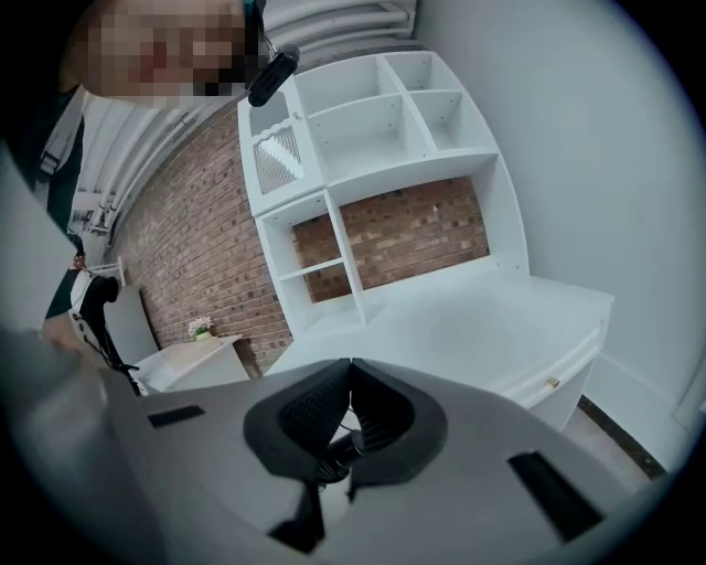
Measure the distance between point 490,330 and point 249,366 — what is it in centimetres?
140.2

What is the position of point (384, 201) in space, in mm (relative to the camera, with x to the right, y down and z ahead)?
(156, -396, 798)

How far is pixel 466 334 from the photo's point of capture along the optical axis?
0.360 meters

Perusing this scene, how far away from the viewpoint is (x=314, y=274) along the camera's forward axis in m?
0.894

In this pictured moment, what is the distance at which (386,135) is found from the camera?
0.670 metres

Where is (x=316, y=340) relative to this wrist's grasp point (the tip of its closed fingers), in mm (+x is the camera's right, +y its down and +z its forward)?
(-126, 164, 460)

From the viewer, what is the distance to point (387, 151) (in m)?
0.686

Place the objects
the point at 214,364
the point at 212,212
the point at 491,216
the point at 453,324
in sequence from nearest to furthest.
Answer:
the point at 453,324
the point at 491,216
the point at 214,364
the point at 212,212

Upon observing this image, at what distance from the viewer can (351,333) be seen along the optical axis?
1.813ft

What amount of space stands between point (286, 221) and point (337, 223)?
0.922 feet

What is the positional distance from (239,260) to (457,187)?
1329 mm

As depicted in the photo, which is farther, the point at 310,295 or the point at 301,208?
the point at 310,295

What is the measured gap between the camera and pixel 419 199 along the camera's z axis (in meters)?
0.780

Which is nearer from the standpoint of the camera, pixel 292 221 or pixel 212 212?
pixel 292 221

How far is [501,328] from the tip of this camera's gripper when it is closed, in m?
0.435

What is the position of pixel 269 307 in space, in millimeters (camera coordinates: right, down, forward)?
(-508, 170, 943)

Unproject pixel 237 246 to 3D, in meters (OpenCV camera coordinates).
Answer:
(-0.717, -0.202, 0.906)

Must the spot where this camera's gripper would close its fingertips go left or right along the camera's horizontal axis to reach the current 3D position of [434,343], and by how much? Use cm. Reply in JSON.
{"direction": "right", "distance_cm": 20.6}

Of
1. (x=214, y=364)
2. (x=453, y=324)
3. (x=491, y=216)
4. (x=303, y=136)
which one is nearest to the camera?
(x=453, y=324)

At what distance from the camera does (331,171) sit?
0.726 m

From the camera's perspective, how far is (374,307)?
2.365ft

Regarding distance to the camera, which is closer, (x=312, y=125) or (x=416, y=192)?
(x=312, y=125)

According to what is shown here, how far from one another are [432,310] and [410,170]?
0.510 metres

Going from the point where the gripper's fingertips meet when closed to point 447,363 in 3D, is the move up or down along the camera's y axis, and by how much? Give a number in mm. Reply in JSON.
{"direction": "down", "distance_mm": 122}

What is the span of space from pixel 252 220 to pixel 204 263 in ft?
1.689

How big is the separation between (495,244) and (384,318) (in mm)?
649

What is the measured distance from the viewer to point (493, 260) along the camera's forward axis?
69.1 cm
